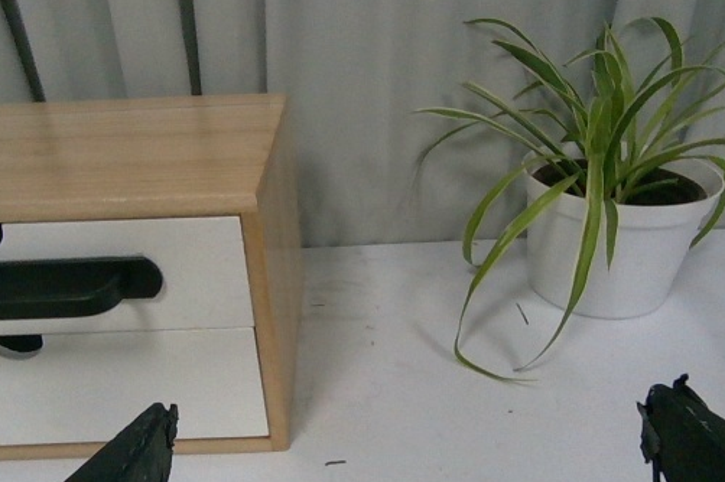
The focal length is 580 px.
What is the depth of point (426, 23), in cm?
58.5
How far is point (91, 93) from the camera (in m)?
0.608
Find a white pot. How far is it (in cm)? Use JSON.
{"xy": [656, 234], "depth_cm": 51.4}
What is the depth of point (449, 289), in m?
0.644
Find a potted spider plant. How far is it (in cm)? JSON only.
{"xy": [611, 186], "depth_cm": 52.4}
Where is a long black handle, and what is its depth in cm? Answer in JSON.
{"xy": [71, 287], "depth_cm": 33.5}
